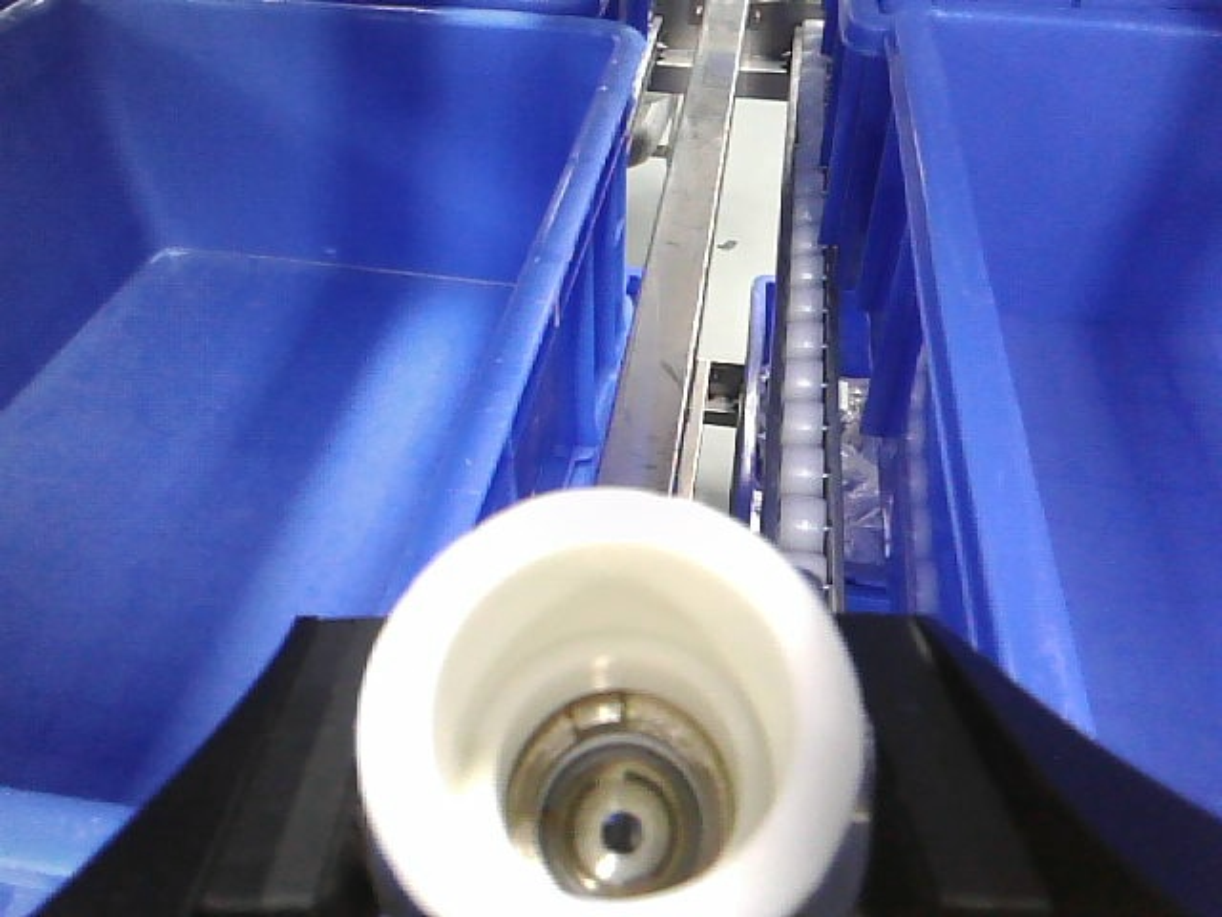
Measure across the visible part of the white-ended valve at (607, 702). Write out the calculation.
Actual size: about 4.4 cm
Edge pixels: (361, 702), (860, 702)
Size in the image = 860 - 361 = 499 px
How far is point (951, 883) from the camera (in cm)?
7.0
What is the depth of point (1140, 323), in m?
0.540
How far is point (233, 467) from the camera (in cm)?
48.7
